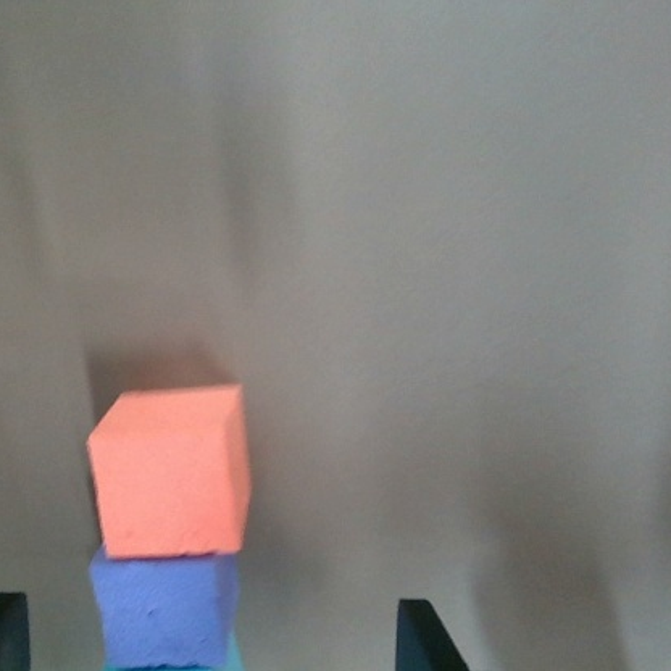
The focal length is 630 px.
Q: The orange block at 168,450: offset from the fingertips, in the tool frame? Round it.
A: 3 cm to the left, 3 cm up, 10 cm forward.
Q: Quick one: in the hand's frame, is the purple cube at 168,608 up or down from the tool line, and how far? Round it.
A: 5 cm down.
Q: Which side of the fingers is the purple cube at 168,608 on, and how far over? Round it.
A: 3 cm to the left.
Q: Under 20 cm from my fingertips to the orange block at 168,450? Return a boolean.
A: True
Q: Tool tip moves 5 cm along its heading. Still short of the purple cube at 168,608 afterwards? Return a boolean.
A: True
